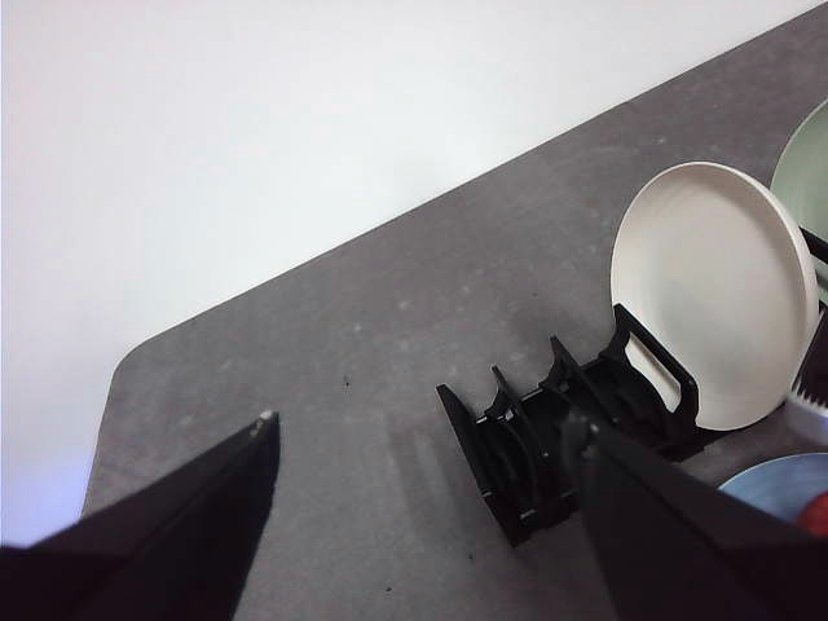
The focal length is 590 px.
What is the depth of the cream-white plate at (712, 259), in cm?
44.2
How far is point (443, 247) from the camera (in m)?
0.793
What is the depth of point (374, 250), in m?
0.847
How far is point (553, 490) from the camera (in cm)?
46.5
